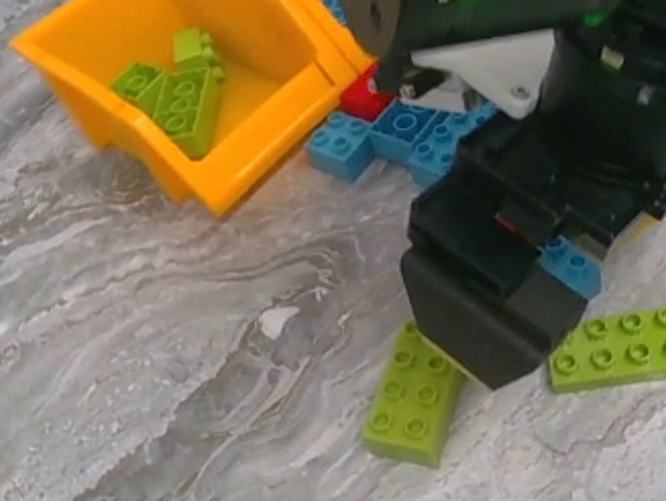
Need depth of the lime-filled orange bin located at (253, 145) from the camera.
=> Maybe 0.456 metres.
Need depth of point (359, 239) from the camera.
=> Maybe 0.441 metres.
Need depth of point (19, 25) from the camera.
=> Maybe 0.690 metres.
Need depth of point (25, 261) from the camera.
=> Maybe 0.506 metres.
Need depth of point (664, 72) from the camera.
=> Maybe 0.214 metres.
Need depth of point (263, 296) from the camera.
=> Maybe 0.435 metres.
